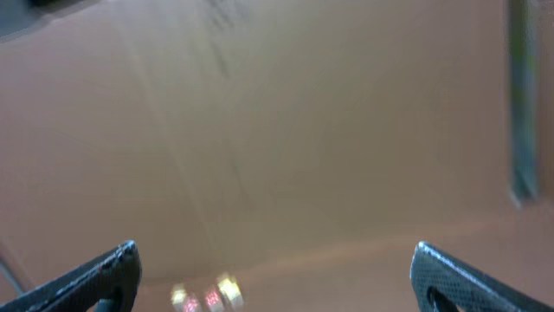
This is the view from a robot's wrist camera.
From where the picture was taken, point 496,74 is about 24.3 in away.
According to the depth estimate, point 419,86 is 25.0 in from the camera.
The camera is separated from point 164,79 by 26.1 in.
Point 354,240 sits 28.9 in from the camera.
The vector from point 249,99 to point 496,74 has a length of 21.9 in.
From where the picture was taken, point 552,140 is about 24.1 in away.
